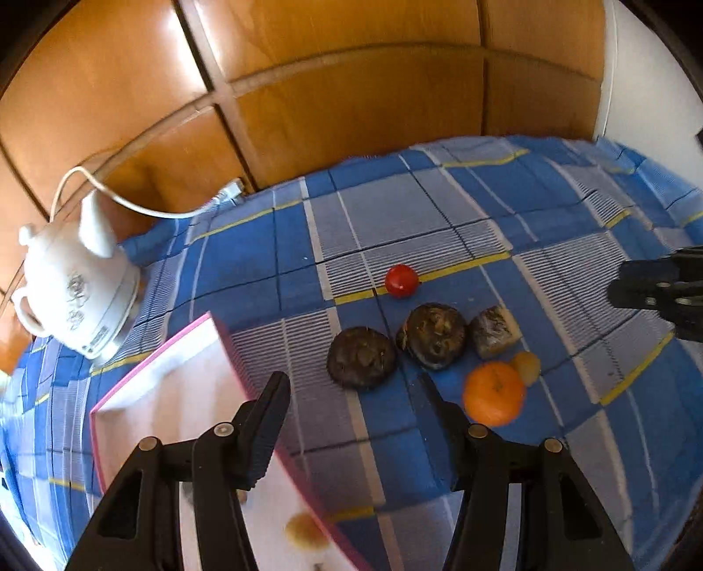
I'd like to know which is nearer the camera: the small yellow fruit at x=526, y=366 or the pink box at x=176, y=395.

The small yellow fruit.

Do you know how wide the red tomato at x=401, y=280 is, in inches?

Around 1.0 in, I'd say.

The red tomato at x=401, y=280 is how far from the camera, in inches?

Somewhere near 7.8 in.

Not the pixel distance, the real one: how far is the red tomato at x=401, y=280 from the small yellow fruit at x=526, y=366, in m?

My estimate is 0.109 m.

